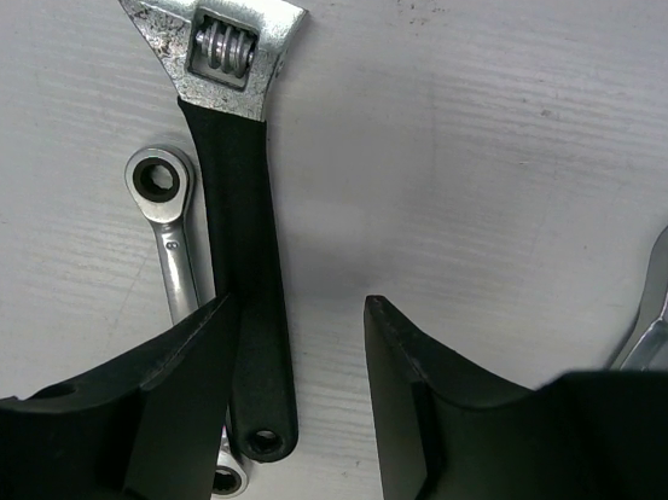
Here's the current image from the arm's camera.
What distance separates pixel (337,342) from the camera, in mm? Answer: 163
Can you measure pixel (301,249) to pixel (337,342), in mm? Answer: 37
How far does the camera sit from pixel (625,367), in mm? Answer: 163
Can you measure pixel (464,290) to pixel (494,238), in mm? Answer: 20
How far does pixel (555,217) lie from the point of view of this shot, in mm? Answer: 147
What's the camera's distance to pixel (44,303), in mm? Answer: 154
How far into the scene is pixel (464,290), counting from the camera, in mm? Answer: 157
